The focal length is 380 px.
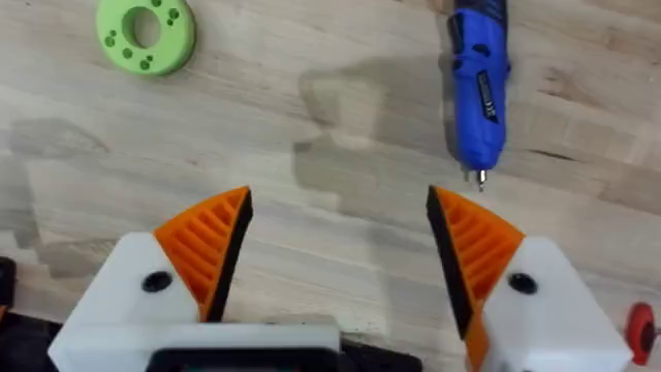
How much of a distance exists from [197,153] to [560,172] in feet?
1.305

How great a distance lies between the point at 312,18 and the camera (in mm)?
380

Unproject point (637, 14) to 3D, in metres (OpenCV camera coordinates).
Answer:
(0.303, -0.166, 0.379)

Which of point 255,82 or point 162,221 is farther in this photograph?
point 162,221

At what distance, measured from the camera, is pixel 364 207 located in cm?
42.6

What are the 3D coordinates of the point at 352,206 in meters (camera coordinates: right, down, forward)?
(0.020, 0.029, 0.425)

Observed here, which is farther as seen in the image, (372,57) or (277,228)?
(277,228)

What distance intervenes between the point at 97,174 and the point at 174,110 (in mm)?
115

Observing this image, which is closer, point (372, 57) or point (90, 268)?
point (372, 57)

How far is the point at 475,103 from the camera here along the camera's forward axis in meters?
0.358

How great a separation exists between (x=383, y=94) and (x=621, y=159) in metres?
0.270

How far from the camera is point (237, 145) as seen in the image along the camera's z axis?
0.410 meters

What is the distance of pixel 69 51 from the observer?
0.387 m

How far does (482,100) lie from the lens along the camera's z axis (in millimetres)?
356

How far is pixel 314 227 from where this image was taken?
431 mm

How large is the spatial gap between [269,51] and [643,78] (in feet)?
1.278

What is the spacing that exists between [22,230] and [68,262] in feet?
0.202

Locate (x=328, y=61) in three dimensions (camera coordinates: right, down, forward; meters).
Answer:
(-0.007, -0.123, 0.389)

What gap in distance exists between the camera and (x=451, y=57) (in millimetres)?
388

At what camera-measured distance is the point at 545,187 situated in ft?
1.377
